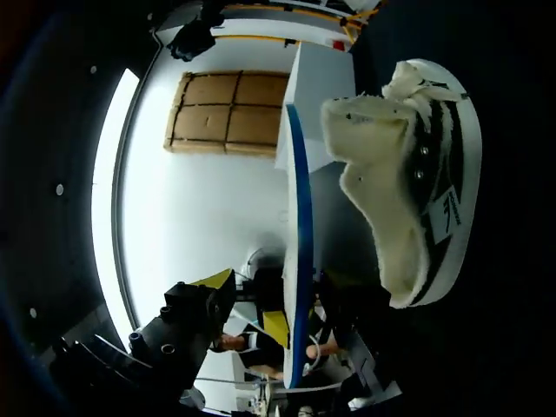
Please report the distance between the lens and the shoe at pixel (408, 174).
9 cm
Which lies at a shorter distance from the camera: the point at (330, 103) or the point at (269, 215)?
The point at (330, 103)
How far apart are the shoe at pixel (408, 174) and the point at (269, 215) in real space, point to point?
149 cm
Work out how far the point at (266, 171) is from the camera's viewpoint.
154 cm
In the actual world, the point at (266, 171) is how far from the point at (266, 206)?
30 cm
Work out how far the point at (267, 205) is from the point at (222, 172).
48 cm
